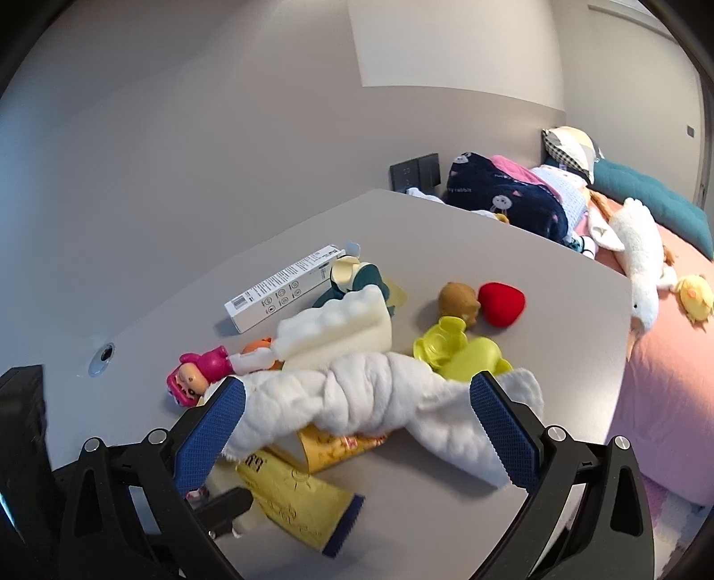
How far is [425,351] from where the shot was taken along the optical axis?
193mm

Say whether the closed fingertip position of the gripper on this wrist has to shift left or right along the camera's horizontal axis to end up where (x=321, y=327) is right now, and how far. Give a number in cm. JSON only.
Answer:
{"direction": "left", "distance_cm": 2.4}

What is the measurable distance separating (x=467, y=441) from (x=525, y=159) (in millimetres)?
1440

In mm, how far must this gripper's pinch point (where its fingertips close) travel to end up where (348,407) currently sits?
18

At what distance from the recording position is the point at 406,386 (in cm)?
14.0

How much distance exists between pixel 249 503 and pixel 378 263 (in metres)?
0.28

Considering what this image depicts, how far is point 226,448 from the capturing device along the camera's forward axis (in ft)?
0.37

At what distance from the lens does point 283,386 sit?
0.418 feet

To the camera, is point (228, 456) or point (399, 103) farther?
point (399, 103)

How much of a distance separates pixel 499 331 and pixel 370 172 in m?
0.41

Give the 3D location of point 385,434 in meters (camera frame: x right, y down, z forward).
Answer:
(0.018, 0.084, 0.157)

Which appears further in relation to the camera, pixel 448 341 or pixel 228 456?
pixel 448 341

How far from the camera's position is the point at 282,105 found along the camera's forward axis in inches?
12.98

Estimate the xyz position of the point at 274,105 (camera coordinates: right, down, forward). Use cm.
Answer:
(-12.5, -29.2, 32.2)

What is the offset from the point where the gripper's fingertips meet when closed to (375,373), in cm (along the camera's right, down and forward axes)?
(0.8, 0.3, 1.4)

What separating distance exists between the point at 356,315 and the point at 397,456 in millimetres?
97

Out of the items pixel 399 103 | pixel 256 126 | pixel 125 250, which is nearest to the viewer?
pixel 125 250

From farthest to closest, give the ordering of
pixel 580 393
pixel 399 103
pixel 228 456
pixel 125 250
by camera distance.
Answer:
1. pixel 399 103
2. pixel 125 250
3. pixel 580 393
4. pixel 228 456

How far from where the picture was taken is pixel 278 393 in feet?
0.40

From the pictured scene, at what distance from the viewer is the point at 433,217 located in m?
0.40

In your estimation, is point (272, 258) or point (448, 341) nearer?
point (448, 341)

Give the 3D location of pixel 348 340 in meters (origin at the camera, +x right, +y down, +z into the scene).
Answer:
(-0.006, 0.027, 0.180)

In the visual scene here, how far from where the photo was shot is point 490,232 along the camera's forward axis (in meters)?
0.35

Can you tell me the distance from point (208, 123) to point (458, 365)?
0.41 meters

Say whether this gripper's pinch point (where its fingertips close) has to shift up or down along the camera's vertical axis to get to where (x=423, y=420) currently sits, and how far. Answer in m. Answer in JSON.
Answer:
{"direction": "down", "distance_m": 0.033}

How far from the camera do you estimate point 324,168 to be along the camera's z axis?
0.44 m

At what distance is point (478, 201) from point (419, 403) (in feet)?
1.75
